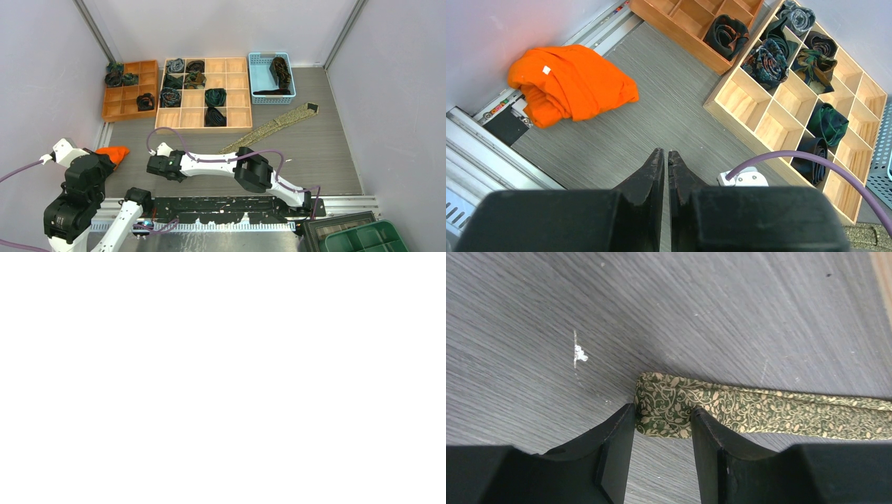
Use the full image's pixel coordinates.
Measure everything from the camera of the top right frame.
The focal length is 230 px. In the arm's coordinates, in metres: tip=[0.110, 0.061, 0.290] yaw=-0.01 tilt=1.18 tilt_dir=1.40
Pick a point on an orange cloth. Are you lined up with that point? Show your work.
Orange cloth: pixel (569, 81)
Spot straight below the gripper: (611, 178)
Error right in the image ≈ -0.082 m
Error up in the image ≈ 0.142 m
Image right, in the arm's axes = (cos(yaw), sin(yaw)) = (cos(-0.01), sin(-0.01)) = (1.000, -0.010)
Image up, in the arm's axes = (-sin(yaw), cos(yaw)) = (0.010, 1.000)
Move = error right × image right + error up × image up = -0.082 × (1.000, -0.010) + 0.142 × (0.010, 1.000) = (-0.081, 0.143) m
Target = tip + move = (0.110, 0.061) + (-0.081, 0.143) = (0.029, 0.204) m
Length of the move = √((-0.081)² + 0.143²) = 0.164 m
Lined up (within 0.02 m)? 0.164 ≥ 0.02, so no
